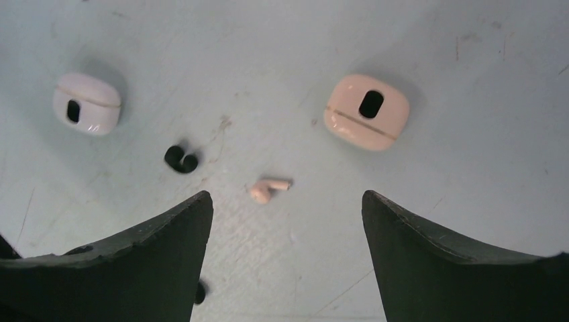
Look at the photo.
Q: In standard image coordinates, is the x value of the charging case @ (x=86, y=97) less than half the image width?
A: yes
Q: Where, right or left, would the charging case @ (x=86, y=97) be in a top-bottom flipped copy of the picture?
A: left
